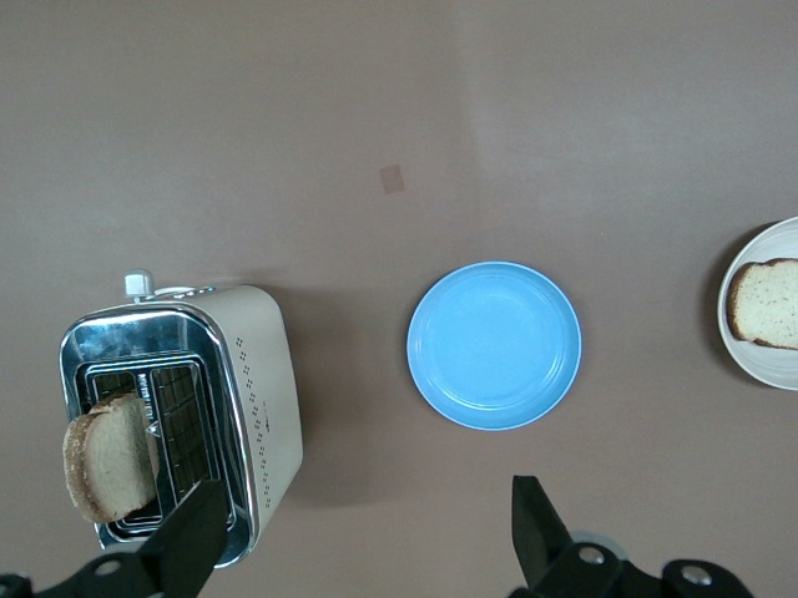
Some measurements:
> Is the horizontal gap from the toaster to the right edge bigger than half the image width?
yes
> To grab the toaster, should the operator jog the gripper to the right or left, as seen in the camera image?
left
